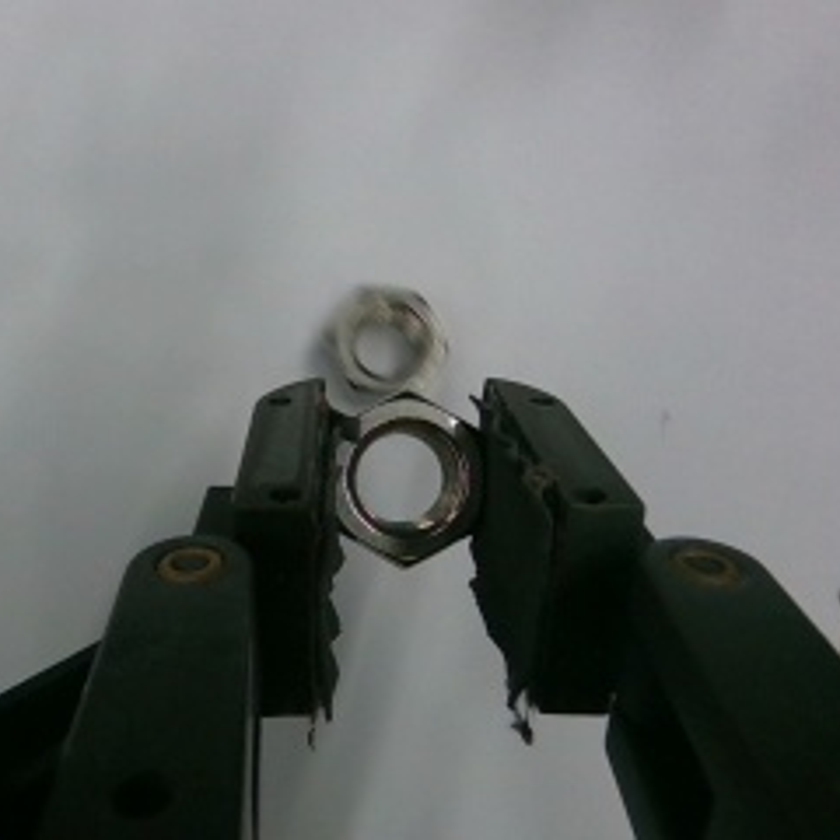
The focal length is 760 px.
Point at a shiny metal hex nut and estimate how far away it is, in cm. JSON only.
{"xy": [407, 540], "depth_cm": 9.0}
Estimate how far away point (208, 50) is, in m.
0.16
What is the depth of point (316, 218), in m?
0.16
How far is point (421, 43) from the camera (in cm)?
16.5
